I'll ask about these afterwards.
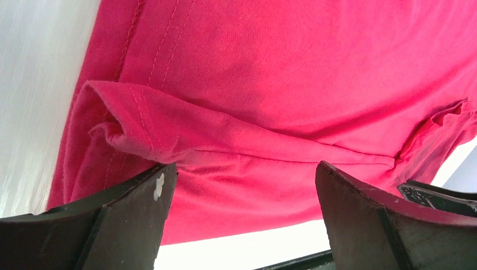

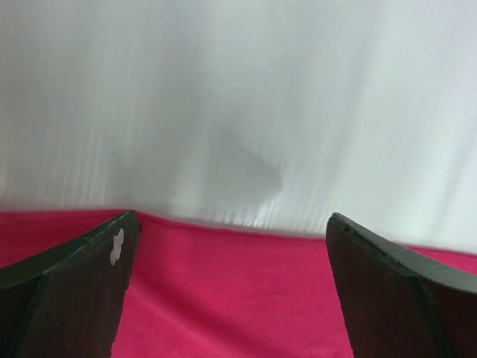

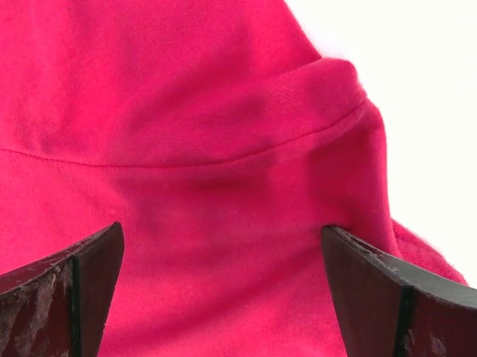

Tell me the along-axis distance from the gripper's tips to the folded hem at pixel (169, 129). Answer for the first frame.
5 millimetres
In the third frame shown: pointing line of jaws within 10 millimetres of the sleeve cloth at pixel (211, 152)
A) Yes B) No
B
